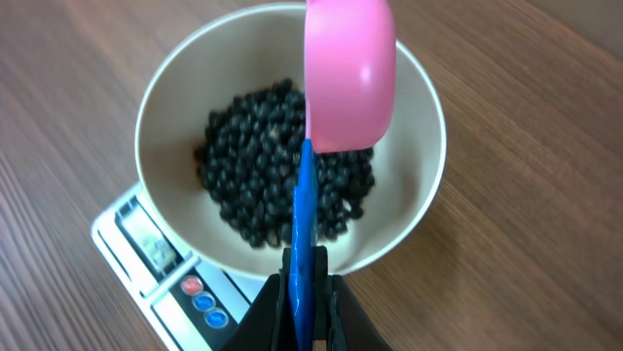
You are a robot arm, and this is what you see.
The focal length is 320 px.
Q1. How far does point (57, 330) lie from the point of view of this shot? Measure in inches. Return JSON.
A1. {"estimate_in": 9.0}

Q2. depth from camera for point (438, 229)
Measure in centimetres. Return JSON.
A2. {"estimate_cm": 25.4}

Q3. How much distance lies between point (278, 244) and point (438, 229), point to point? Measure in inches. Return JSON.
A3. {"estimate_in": 5.3}

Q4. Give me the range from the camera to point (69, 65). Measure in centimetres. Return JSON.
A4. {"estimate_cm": 30.8}

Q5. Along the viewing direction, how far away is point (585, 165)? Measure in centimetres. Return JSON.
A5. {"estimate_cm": 27.3}

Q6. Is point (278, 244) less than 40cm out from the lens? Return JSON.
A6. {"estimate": true}

